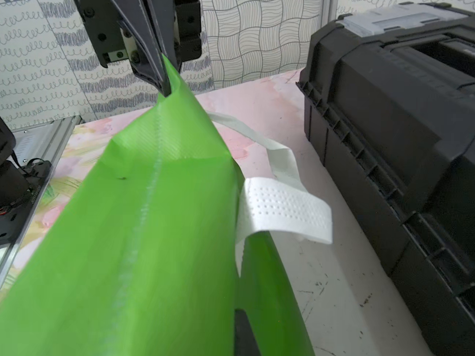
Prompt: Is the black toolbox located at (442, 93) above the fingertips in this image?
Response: yes

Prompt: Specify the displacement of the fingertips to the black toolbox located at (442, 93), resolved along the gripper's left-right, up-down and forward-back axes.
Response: 16.6 centimetres to the right, 6.1 centimetres up, 13.8 centimetres forward

